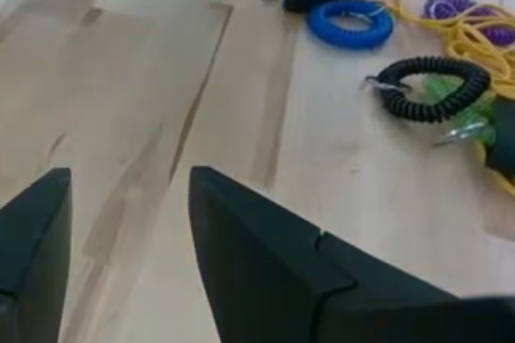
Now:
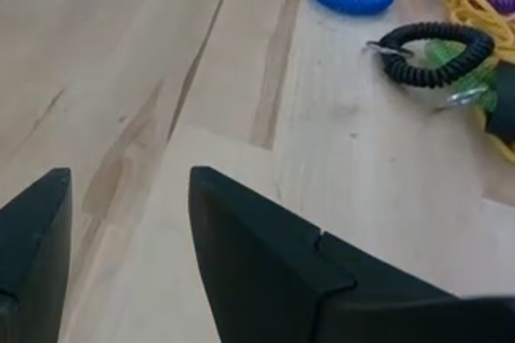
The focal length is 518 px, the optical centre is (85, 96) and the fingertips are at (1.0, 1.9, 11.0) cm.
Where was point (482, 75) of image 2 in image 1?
[480, 109]
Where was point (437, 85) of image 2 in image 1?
[436, 120]
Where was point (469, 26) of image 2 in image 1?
[466, 60]
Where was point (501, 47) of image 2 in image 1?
[498, 81]
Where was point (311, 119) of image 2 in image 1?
[312, 156]
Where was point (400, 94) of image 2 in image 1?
[400, 130]
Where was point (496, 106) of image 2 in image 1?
[495, 140]
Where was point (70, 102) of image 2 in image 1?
[74, 144]
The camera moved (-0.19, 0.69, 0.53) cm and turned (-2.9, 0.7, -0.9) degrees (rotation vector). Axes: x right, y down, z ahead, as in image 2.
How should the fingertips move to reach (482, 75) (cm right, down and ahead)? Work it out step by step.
Same point in image 1: (480, 109)
Lens distortion: small
Without the rotation = (480, 109) rotated by (2.9, -0.7, 0.9) degrees = (470, 89)
Disparity in y = 89 - 75 = 14 px
Pixels from centre = 89 - 96 = -7 px
Depth = (focal length * move down - pixels from centre * move ahead) / disparity = (518 * 0.69 - (-7) * 0.53) / 14 = (357.42 - (-3.71)) / 14 = 361.13 / 14 = 25.8 cm
Right of the camera ~ 20.0 cm
Down from the camera ~ -1.1 cm
From the fingertips = (right, down, depth) - fingertips = (20.0, -1.1, 25.8) - (1.0, 1.9, 11.0) = (19.0, -3.0, 14.8) cm
Between the fingers? no
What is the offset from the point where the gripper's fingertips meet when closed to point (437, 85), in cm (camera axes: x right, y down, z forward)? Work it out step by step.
Same point in image 1: (436, 120)
Lens distortion: small
Without the rotation = (436, 120) rotated by (2.9, -0.7, 0.9) degrees = (426, 99)
Disparity in y = 99 - 85 = 14 px
Pixels from centre = 99 - 96 = 3 px
Depth = (focal length * move down - pixels from centre * move ahead) / disparity = (518 * 0.69 - 3 * 0.53) / 14 = (357.42 - 1.59) / 14 = 355.83 / 14 = 25.4 cm
Right of the camera ~ 17.5 cm
Down from the camera ~ -0.6 cm
From the fingertips = (right, down, depth) - fingertips = (17.5, -0.6, 25.4) - (1.0, 1.9, 11.0) = (16.5, -2.5, 14.4) cm
Between the fingers? no
